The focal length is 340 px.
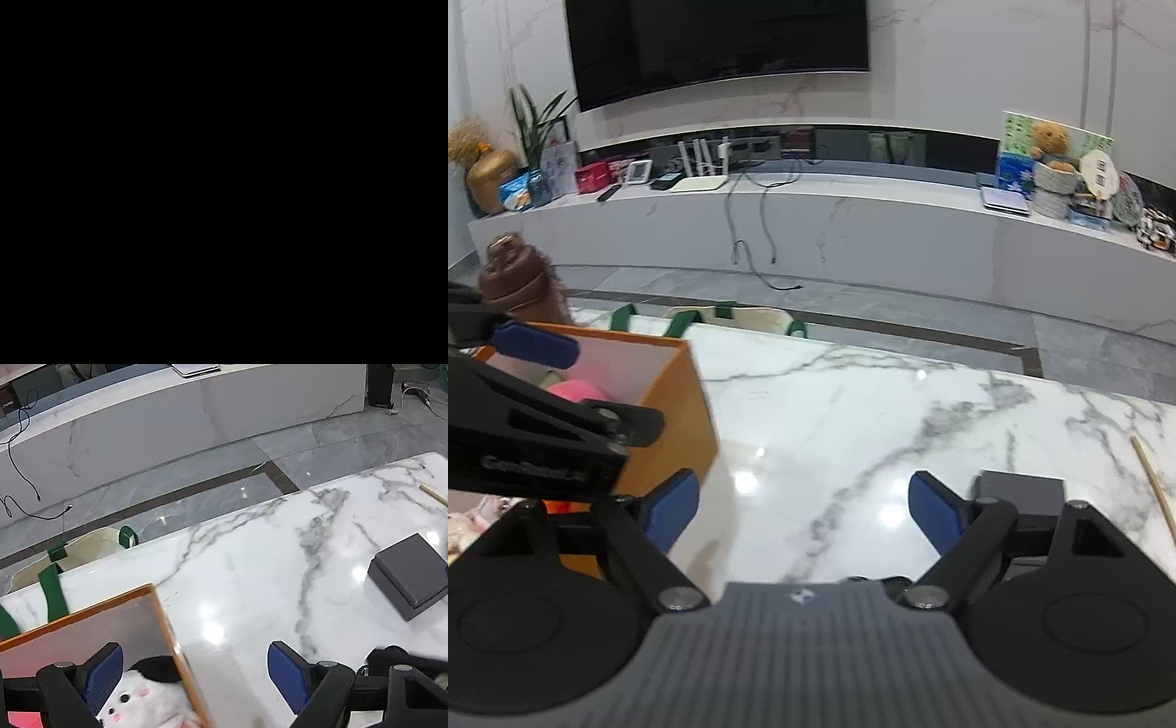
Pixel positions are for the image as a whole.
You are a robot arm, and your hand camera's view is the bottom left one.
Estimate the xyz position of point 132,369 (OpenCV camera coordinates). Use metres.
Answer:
(-0.388, -0.787, 1.340)

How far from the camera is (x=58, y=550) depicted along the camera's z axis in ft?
1.810

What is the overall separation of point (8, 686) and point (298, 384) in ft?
4.788

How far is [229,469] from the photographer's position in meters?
1.253

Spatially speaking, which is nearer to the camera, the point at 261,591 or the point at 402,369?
the point at 261,591

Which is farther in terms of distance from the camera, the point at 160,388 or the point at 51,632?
the point at 160,388

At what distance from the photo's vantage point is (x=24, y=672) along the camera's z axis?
0.778 feet

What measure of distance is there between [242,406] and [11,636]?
1188mm

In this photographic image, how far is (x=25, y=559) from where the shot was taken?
105.8 centimetres

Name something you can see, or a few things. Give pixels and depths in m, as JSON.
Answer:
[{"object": "orange box", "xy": [182, 674], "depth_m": 0.187}, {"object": "pink plush", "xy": [26, 720], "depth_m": 0.213}, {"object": "dark grey case", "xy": [410, 580], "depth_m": 0.309}, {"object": "white plush toy", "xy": [145, 709], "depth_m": 0.217}, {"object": "marble bench", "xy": [242, 582], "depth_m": 0.375}]

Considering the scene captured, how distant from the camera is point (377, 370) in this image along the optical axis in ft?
4.615

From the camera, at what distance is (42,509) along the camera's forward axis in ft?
4.017

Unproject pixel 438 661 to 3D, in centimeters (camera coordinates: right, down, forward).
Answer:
(8.4, 4.2, 10.9)

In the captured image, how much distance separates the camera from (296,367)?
1.239 metres

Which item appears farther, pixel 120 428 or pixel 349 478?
pixel 120 428

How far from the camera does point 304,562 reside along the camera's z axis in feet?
1.261

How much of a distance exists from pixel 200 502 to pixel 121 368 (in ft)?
2.436

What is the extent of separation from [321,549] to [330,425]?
1.211 metres
